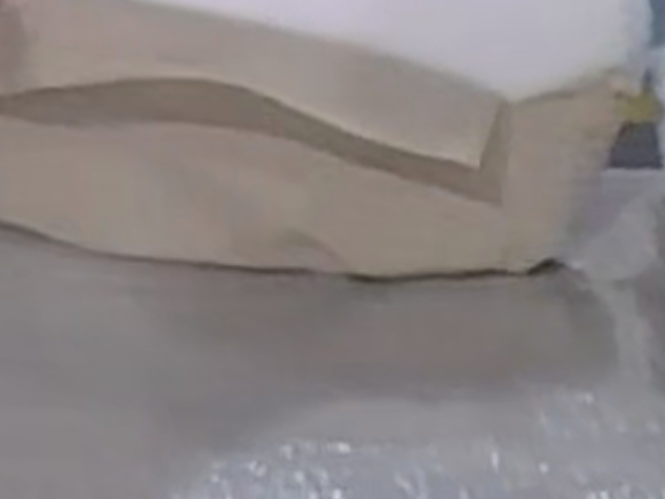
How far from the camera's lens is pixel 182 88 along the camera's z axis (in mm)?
987

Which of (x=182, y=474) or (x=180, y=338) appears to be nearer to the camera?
(x=182, y=474)

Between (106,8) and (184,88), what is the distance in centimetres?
6.8

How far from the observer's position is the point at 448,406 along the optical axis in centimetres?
95.2

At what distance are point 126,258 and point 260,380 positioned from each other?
0.496ft

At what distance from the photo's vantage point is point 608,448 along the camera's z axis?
2.985 ft

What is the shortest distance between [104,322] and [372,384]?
180 millimetres

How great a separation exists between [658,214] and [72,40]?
414 millimetres

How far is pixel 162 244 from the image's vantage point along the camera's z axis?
3.489ft

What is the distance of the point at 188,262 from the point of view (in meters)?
1.06

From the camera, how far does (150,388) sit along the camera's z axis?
0.96m

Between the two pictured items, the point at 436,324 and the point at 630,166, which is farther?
the point at 630,166

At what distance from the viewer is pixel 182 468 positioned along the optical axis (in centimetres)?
89.0

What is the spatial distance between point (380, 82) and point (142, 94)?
6.36 inches

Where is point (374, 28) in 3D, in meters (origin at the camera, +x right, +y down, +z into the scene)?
(0.027, -0.142, 1.034)

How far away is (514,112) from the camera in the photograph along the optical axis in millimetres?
989

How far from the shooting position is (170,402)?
94.7cm

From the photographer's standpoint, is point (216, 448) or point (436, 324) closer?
point (216, 448)

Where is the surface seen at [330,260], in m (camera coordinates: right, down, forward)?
(-0.001, 0.007, 1.053)

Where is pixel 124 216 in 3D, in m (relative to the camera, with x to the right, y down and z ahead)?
(-0.136, -0.021, 1.061)

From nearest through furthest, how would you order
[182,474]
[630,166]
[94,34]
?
[182,474]
[94,34]
[630,166]

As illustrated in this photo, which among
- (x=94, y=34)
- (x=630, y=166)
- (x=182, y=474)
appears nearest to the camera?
(x=182, y=474)

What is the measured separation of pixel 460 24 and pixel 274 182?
0.16 metres
